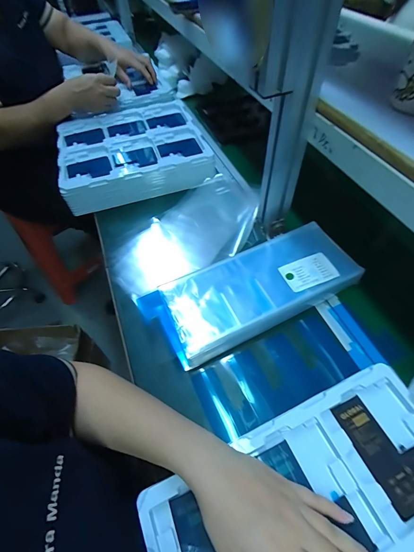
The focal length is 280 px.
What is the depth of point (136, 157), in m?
0.638
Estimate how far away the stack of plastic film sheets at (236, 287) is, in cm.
44.4
